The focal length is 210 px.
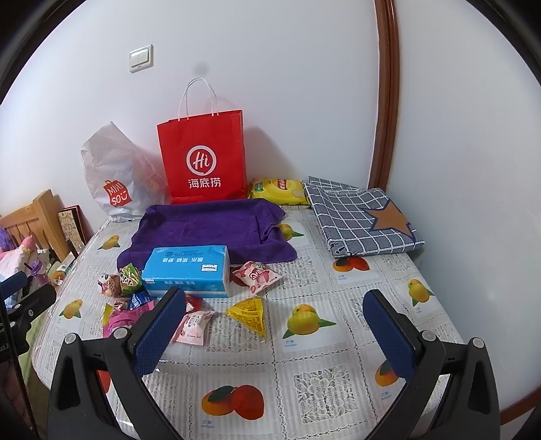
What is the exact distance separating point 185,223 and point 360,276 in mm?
446

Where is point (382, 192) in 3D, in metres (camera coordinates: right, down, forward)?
(0.353, -0.126, 0.613)

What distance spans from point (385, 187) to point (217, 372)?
73.4cm

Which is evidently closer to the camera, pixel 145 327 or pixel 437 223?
pixel 145 327

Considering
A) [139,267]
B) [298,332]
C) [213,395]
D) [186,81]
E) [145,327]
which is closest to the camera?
[145,327]

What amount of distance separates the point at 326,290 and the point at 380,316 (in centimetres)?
28.3

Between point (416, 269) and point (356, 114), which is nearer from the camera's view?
point (416, 269)

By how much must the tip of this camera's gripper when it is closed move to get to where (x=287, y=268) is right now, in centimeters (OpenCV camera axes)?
(2.4, 3.9, 27.6)

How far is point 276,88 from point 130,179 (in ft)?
1.611

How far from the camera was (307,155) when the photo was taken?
0.647 m

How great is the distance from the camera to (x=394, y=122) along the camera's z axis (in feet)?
1.751

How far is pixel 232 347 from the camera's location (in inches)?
10.38

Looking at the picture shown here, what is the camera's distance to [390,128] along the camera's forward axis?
551 mm

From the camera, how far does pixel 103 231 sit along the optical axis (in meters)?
0.495

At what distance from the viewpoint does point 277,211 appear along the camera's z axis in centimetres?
53.8

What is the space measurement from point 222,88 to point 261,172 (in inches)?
11.92

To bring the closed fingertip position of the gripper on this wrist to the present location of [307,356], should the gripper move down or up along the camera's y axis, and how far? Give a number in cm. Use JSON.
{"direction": "down", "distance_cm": 14.1}

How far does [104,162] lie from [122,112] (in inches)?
9.27

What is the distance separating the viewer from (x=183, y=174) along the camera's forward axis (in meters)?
0.516

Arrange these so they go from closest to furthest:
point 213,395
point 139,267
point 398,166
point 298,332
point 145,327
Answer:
point 145,327 < point 213,395 < point 298,332 < point 139,267 < point 398,166

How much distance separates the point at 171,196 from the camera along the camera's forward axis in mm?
554

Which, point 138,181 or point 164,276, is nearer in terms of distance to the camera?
point 164,276

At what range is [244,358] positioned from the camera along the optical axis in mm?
249

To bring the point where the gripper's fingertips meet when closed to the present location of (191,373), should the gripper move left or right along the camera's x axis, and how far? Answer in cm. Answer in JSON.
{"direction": "left", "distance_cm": 11.8}

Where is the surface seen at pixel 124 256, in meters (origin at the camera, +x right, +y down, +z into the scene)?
(-0.330, 0.057, 0.368)

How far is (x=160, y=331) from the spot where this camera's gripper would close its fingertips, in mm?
76

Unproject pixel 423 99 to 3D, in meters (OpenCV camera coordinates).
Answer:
(0.412, -0.365, 0.382)
